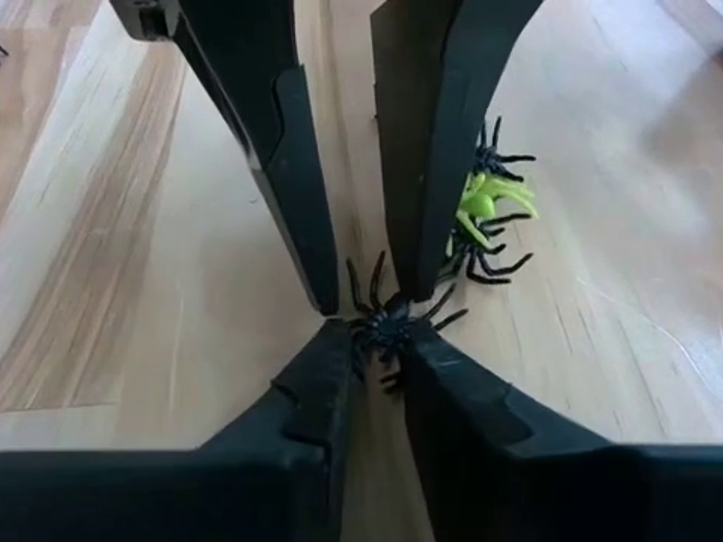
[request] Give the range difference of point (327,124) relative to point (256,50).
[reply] 2.4in
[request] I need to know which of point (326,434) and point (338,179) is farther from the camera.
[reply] Point (338,179)
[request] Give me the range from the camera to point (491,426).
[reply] 2.6in
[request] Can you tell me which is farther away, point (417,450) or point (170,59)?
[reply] Point (170,59)
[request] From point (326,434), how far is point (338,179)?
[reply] 3.1in
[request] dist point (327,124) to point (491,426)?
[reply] 4.0in
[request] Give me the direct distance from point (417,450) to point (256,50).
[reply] 3.0in
